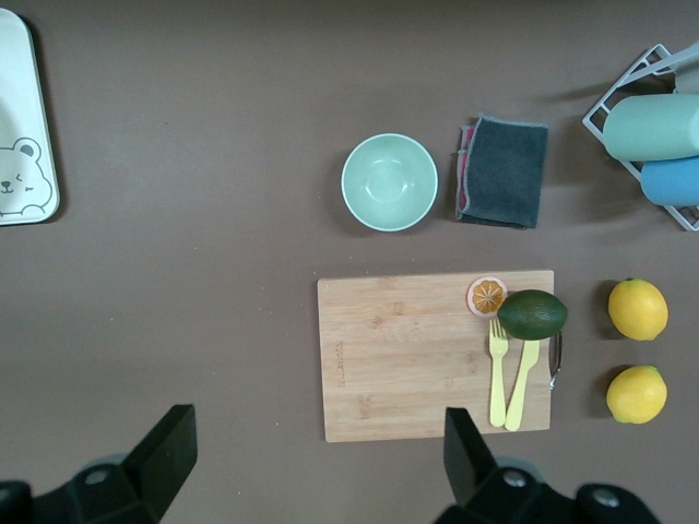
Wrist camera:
<question>Can you tell how far the cutting board @ (x=436, y=355) is from the camera?
a. 14.7 centimetres
b. 59.7 centimetres
c. 29.6 centimetres</question>
<answer>b. 59.7 centimetres</answer>
<question>Between the spot at pixel (x=209, y=311) and the spot at pixel (x=551, y=95), how far is it?
a. 141.4 centimetres
b. 88.8 centimetres
c. 55.8 centimetres
d. 225.2 centimetres</question>
<answer>c. 55.8 centimetres</answer>
<question>Less than 30 centimetres from the camera: is that where the spot at pixel (x=209, y=311) is?
a. No
b. Yes</question>
<answer>a. No</answer>
<question>Estimate the camera's range to the spot at pixel (x=101, y=441).
a. 61.3 centimetres
b. 221.9 centimetres
c. 32.2 centimetres
d. 116.6 centimetres</question>
<answer>a. 61.3 centimetres</answer>
<question>Estimate the camera's range to the spot at pixel (x=223, y=503).
a. 235.1 centimetres
b. 97.9 centimetres
c. 63.1 centimetres
d. 151.7 centimetres</question>
<answer>c. 63.1 centimetres</answer>
<question>does the spot at pixel (x=556, y=483) exceed 30 centimetres in distance from the camera
a. Yes
b. No</question>
<answer>a. Yes</answer>
<question>Estimate the true distance between the spot at pixel (x=529, y=218) and the cutting board @ (x=436, y=355).
a. 22.7 centimetres
b. 38.7 centimetres</question>
<answer>a. 22.7 centimetres</answer>
